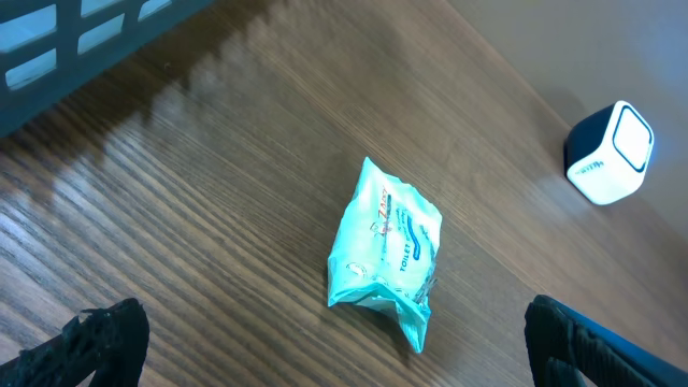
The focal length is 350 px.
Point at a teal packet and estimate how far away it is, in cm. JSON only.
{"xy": [381, 261], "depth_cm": 21.1}
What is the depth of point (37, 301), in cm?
14.6
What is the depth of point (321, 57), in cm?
31.5
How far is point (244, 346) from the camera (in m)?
0.182
